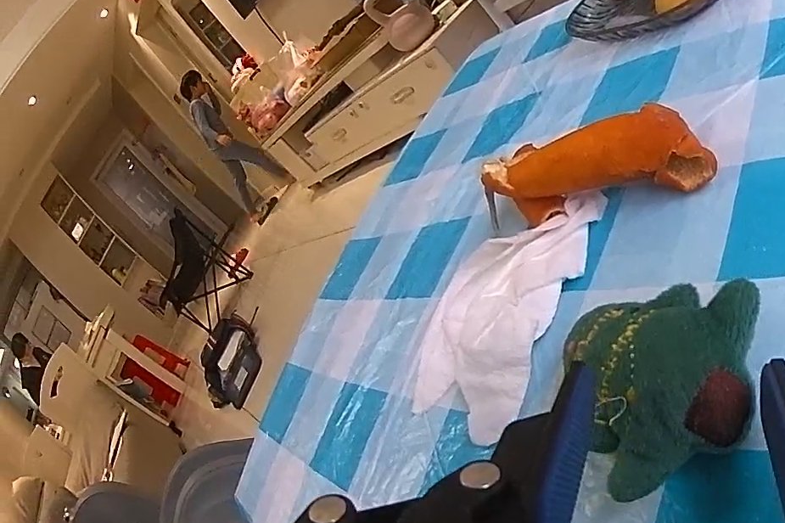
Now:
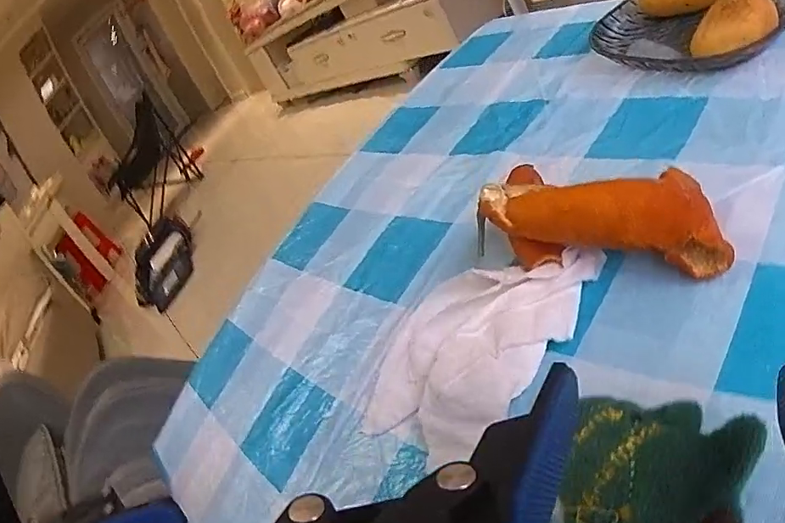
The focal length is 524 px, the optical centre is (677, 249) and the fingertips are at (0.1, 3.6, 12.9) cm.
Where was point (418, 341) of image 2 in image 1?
[450, 315]
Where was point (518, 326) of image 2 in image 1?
[532, 274]
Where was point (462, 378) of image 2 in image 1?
[488, 331]
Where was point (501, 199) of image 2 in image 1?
[501, 170]
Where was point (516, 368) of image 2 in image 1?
[535, 310]
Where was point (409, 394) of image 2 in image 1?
[448, 365]
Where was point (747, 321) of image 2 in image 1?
[739, 215]
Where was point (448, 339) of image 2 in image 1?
[474, 302]
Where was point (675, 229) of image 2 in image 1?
[655, 149]
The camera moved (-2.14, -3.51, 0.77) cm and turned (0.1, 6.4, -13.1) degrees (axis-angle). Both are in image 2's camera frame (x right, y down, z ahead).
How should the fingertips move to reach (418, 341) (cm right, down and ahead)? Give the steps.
Same point in image 1: (450, 315)
Lens distortion: too large to triangulate
Depth by eye ≈ 20.0 cm
Right of the camera ≈ -11.0 cm
Down from the camera ≈ 3.9 cm
From the fingertips = (right, down, depth) - fingertips = (-11.0, 3.9, 20.0) - (0.1, 3.6, 12.9) = (-11.1, 0.3, 7.1) cm
Between the fingers? no
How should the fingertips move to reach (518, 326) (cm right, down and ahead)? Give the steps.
Same point in image 1: (532, 274)
Lens distortion: small
With the camera's turn undone = (532, 274) rotated by (-0.1, -6.4, 13.1) degrees = (465, 234)
Disparity in y = 234 - 326 = -92 px
Pixels from centre = 234 - 249 = -15 px
Depth = (focal length * move down - pixels from centre * move ahead) / disparity = (524 * (-3.51) - (-15) * 0.77) / (-92) = (-1839.24 - (-11.55)) / (-92) = -1827.69 / (-92) = 19.9 cm
Right of the camera ≈ -6.3 cm
Down from the camera ≈ 3.0 cm
From the fingertips = (right, down, depth) - fingertips = (-6.3, 3.0, 19.9) - (0.1, 3.6, 12.9) = (-6.4, -0.6, 7.0) cm
Between the fingers? no
